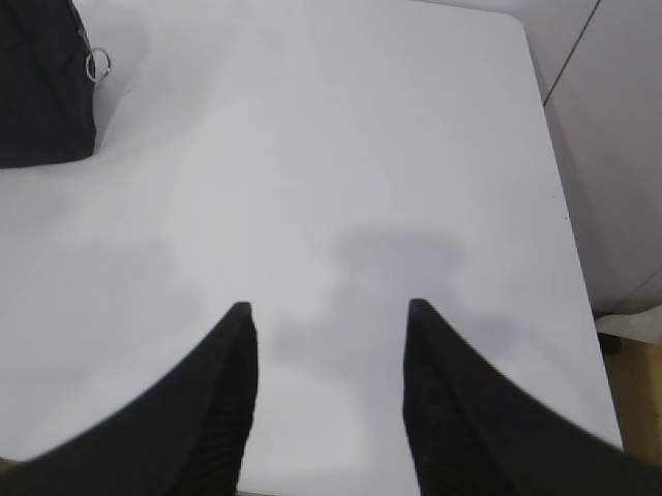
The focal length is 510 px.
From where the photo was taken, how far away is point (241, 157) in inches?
18.20

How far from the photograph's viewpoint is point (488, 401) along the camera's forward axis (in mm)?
77

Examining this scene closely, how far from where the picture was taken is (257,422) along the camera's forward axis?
1.072 ft

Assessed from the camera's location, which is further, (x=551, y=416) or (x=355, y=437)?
(x=355, y=437)

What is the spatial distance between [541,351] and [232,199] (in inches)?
10.63

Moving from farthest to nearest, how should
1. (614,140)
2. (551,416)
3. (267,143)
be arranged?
(614,140), (267,143), (551,416)

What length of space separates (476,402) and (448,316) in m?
0.314

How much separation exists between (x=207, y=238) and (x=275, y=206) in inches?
2.50

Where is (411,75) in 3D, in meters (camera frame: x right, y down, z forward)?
(0.085, -0.167, 0.554)

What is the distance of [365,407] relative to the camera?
0.337 metres

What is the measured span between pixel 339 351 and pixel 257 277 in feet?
0.280

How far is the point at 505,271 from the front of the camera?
41.0 cm

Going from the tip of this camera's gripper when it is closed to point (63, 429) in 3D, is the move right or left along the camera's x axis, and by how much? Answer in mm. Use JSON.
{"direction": "left", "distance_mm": 164}

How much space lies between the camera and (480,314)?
0.385m

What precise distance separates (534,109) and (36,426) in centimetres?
51.3

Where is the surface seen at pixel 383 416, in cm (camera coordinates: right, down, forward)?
(3.3, 12.4, 33.5)

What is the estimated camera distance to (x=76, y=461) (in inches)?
2.42

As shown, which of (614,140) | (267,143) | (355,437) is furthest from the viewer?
(614,140)

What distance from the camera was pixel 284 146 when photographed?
476 millimetres

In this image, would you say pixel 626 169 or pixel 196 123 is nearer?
pixel 196 123

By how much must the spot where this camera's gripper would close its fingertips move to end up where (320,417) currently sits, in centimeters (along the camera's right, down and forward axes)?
(-0.7, 9.8, 21.0)

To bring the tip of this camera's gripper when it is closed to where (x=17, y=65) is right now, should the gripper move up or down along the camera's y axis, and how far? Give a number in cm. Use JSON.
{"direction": "up", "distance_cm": 14.2}

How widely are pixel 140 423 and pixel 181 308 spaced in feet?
1.015

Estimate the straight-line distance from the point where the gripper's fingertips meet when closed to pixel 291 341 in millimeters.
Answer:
247

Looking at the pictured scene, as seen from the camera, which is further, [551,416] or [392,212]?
[392,212]

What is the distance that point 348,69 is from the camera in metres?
0.553

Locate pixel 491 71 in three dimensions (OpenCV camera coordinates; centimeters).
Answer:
(17.6, -17.5, 56.8)
